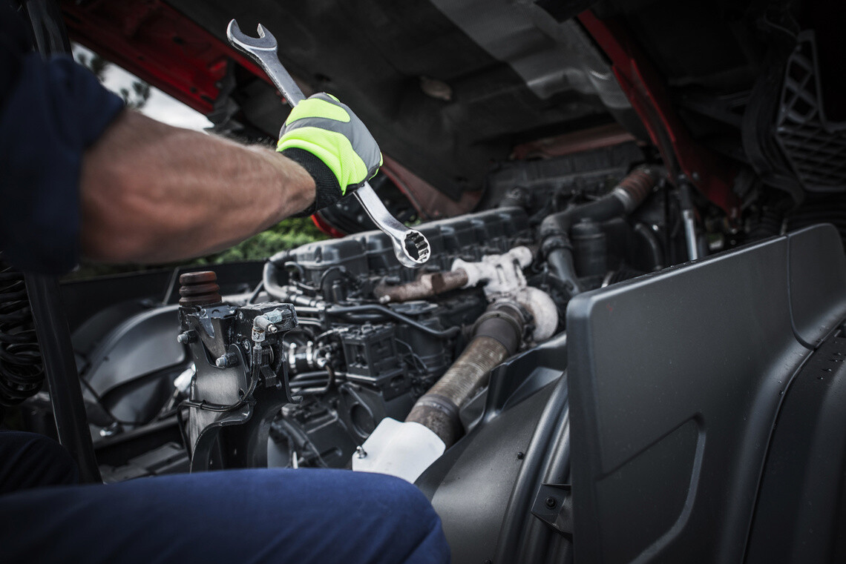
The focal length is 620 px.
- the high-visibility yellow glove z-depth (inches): 25.3
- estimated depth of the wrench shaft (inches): 30.1
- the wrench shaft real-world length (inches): 14.9
